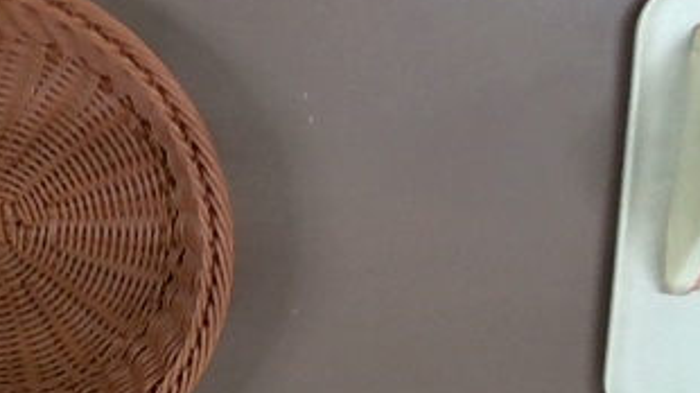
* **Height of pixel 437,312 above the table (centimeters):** 0.0
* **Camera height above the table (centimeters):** 49.8
